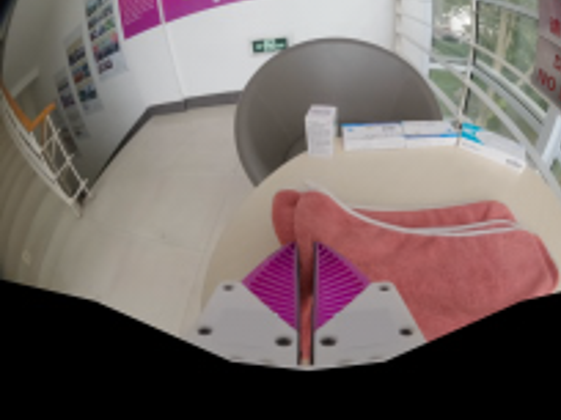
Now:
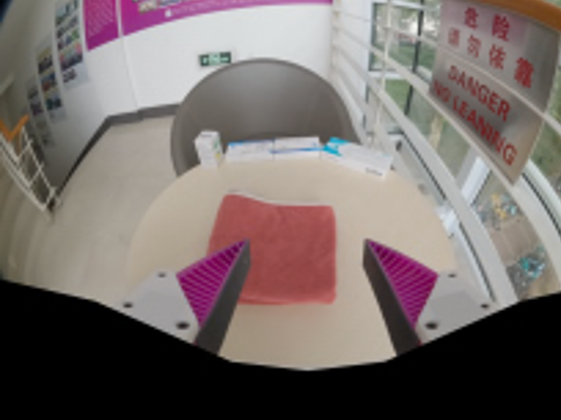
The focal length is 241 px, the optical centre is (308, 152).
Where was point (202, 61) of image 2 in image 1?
[255, 48]
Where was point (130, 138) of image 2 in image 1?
[176, 128]
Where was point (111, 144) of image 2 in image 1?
[154, 134]
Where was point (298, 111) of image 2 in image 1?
[381, 96]
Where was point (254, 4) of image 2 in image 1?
out of view
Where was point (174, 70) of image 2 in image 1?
[225, 57]
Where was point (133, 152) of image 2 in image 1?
[180, 142]
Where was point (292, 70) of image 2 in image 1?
[374, 51]
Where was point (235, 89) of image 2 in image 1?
[310, 69]
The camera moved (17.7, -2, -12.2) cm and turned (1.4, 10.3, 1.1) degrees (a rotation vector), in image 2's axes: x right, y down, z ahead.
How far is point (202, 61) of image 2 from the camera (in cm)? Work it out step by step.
In image 1: (255, 48)
Lens distortion: too large to triangulate
Estimated depth ≈ 208.7 cm
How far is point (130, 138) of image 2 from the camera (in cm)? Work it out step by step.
In image 1: (176, 128)
Lens distortion: too large to triangulate
Estimated depth ≈ 203.0 cm
